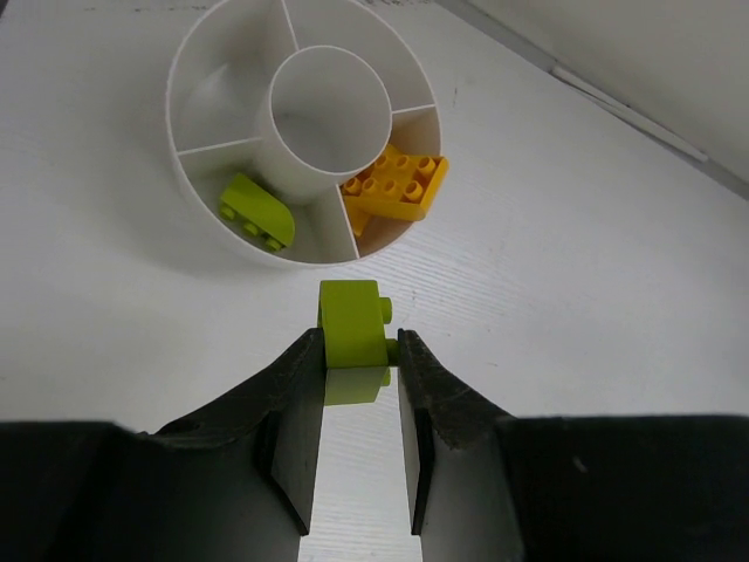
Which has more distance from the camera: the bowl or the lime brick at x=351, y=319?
The bowl.
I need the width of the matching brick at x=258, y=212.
0.027 meters.
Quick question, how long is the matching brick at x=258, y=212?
0.046 meters.
